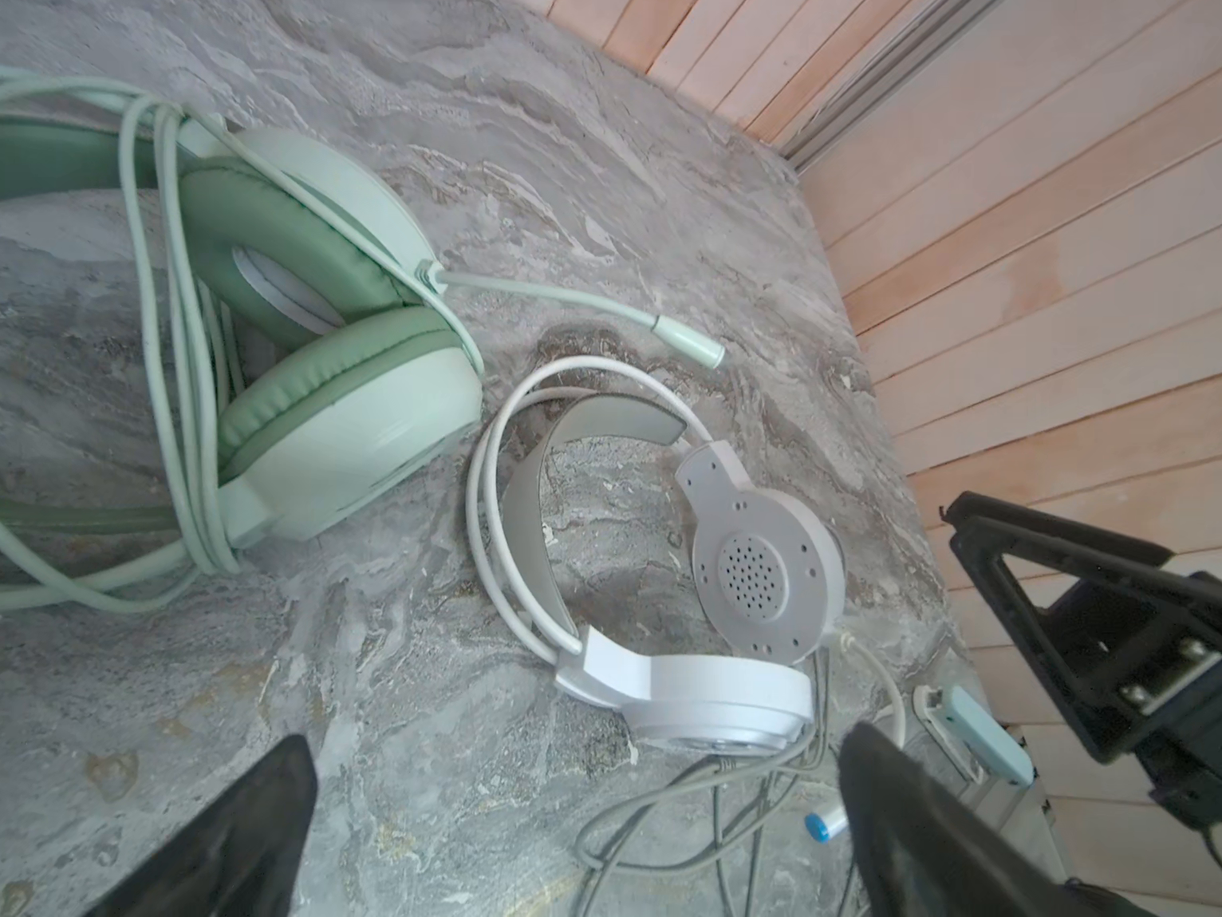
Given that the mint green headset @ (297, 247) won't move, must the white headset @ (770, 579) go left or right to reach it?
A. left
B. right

A

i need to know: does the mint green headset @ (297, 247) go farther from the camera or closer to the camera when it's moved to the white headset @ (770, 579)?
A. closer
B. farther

B

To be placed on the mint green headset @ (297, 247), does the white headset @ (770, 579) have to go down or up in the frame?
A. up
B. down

A

